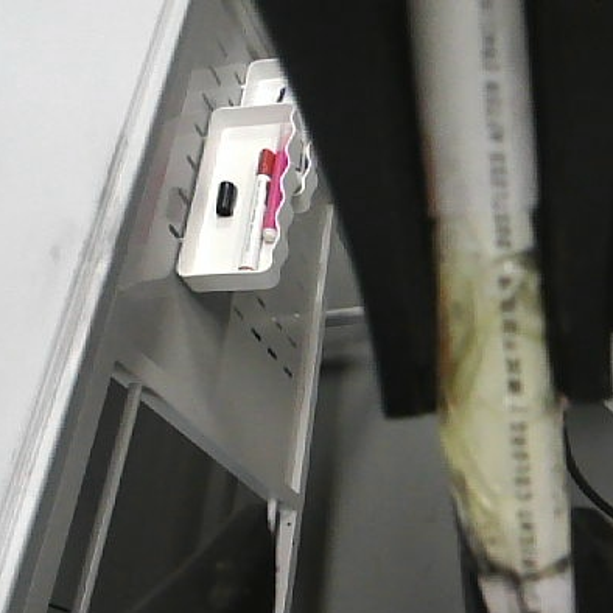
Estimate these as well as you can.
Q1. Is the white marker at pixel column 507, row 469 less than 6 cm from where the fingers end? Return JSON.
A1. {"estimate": true}

